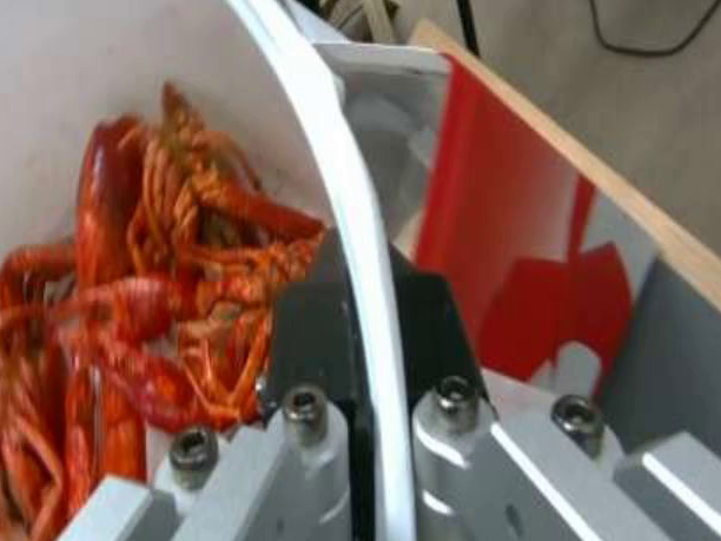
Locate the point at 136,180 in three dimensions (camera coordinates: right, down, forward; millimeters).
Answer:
(-83, -25, 205)

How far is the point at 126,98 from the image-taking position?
202 millimetres

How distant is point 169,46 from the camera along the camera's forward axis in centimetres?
18.3

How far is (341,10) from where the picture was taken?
1664 mm

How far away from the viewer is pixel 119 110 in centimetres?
20.5

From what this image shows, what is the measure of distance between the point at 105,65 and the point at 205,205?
0.174ft

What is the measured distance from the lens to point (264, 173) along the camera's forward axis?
0.200m

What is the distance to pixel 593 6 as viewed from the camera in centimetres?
137.2

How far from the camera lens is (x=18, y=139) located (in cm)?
21.3

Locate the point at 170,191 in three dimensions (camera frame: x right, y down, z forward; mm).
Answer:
(-68, -21, 198)

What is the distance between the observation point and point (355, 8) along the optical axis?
1.638m

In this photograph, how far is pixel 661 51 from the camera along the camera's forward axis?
1263 mm

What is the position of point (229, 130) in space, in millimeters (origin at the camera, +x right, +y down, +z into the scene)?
(-46, -37, 197)
